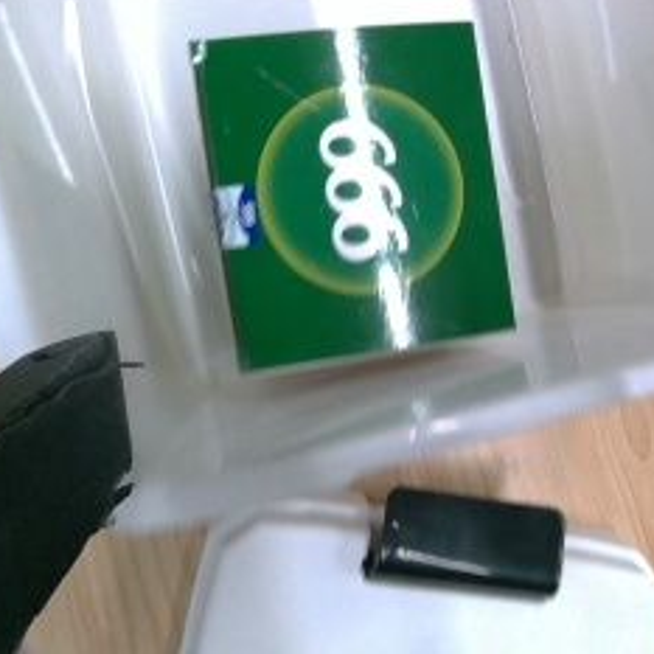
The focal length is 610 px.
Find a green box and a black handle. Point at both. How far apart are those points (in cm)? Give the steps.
Green box: pixel (352, 195), depth ≈ 16.2 cm
Black handle: pixel (464, 540), depth ≈ 20.7 cm
Difference in the image plane ≈ 11.5 cm
Depth difference = 20.7 - 16.2 = 4.5 cm
Straight-line distance = √(difference in the image plane² + depth difference²) = √(11.5² + 4.5²) = 12.3 cm
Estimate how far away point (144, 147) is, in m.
0.225
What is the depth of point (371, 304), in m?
0.164
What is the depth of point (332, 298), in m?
0.162
